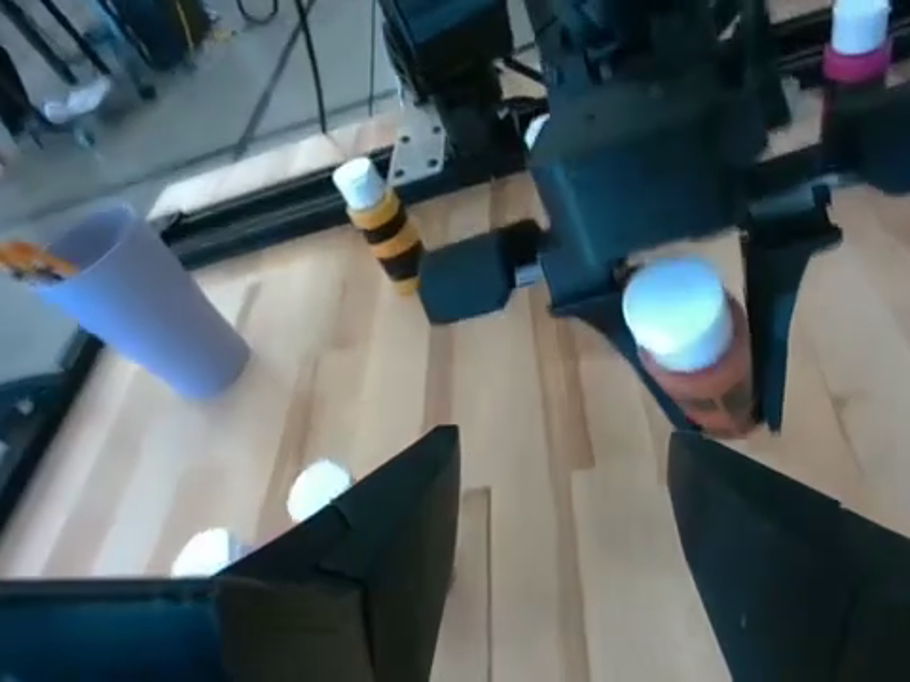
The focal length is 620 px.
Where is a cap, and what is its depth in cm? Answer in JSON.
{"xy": [325, 480], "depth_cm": 23.7}
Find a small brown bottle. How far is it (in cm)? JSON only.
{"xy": [683, 313], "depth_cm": 16.0}
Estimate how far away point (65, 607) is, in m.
0.036
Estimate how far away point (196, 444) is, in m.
0.421
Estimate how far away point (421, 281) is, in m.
0.225
